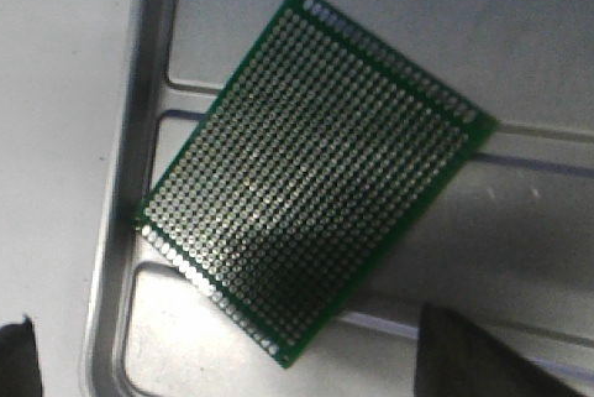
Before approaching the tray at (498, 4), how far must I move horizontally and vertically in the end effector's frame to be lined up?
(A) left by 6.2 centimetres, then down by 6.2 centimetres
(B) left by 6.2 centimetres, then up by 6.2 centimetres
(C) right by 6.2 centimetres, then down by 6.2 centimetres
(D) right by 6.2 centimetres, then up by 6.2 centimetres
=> D
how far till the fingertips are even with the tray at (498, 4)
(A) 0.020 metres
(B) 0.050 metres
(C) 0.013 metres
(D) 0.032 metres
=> B
